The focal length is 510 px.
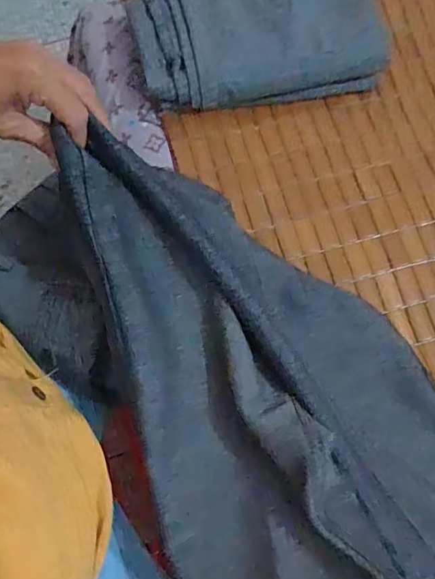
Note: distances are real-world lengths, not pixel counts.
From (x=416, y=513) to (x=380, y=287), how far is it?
0.739ft

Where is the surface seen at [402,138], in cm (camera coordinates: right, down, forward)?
(21.0, -17.2, 61.1)

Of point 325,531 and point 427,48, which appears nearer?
point 325,531

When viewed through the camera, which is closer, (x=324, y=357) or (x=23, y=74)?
(x=23, y=74)

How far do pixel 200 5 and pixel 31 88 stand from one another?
1.135 ft

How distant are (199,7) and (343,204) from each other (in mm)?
275

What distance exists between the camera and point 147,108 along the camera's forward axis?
58.9 cm

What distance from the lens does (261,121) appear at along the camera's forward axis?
0.606 m

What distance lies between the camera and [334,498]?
36.6 cm

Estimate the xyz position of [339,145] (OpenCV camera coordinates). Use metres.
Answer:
(0.138, -0.165, 0.606)

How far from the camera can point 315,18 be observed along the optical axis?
0.602 metres

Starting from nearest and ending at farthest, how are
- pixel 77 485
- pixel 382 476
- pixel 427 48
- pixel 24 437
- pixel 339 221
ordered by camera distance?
pixel 24 437 → pixel 77 485 → pixel 382 476 → pixel 339 221 → pixel 427 48

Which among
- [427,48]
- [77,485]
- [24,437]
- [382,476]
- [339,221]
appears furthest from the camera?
[427,48]

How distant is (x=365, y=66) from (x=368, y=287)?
0.250 meters

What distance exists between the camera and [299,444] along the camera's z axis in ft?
1.251

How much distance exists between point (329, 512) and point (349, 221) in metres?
0.324

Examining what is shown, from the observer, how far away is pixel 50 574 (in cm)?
28.4

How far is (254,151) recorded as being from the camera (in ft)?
1.935

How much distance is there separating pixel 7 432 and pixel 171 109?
422mm

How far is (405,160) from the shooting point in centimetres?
60.5

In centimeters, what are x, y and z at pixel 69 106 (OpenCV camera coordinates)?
(-10.1, -12.5, 34.4)

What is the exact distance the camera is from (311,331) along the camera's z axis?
1.636 ft

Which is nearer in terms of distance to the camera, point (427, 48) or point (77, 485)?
point (77, 485)
